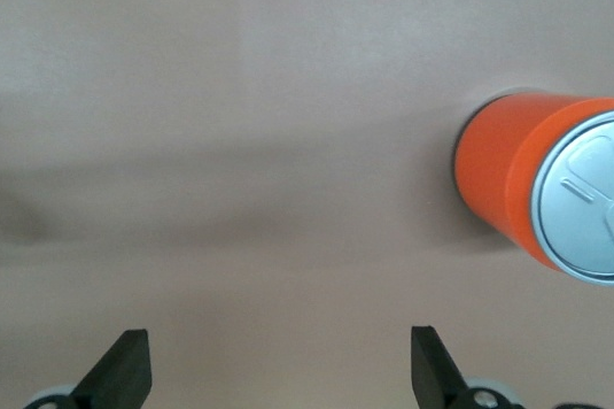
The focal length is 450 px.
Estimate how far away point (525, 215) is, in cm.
41.5
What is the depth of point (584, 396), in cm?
66.3
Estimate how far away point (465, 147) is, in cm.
55.5
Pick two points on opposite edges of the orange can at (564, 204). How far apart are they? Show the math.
Physical size ≈ 17.3 cm
Endpoints: (564, 95), (564, 270)
Size in pixels = 270 - 95 = 175 px
